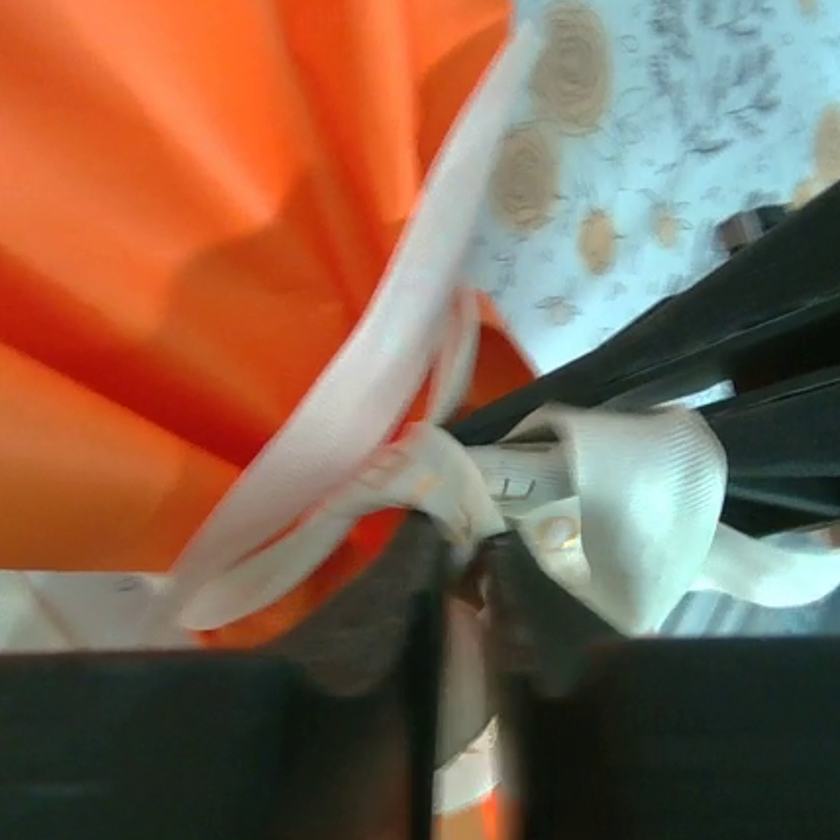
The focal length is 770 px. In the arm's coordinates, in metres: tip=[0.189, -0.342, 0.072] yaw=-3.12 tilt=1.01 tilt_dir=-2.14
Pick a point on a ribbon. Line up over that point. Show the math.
Ribbon: at (632, 511)
Where the gripper would land: (464, 520)
Offset right in the picture: about 0.001 m
Offset up in the picture: about 0.008 m
Picture right, in the arm's axes = (cos(yaw), sin(yaw)) = (cos(-3.12), sin(-3.12)) = (-1.000, -0.022)
Picture up, in the arm's axes = (-sin(yaw), cos(yaw)) = (0.022, -1.000)
Move = offset right * picture right + offset up * picture up = 0.001 * (-1.000, -0.022) + 0.008 * (0.022, -1.000) = (-0.001, -0.008) m
Target = tip + move = (0.189, -0.342) + (-0.001, -0.008) = (0.188, -0.350) m
Length of the move = sqrt((-0.001)^2 + (-0.008)^2) = 0.008 m
Lined up before the move (within 0.02 m)? 0.008 < 0.02, so yes
